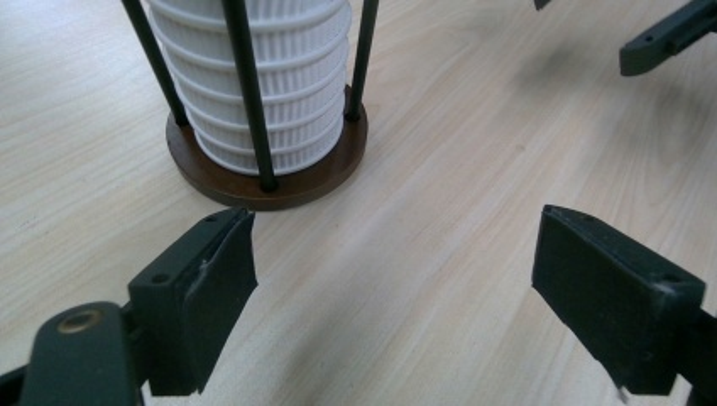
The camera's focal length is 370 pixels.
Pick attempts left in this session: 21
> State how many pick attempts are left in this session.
21 pick attempts
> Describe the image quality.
Slightly soft and grainy.
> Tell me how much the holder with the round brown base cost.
Can't tell from the photo.
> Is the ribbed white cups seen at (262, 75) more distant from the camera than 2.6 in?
Yes.
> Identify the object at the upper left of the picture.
It is a ribbed white stack, likely of cups, held by dark rods on a round brown base.
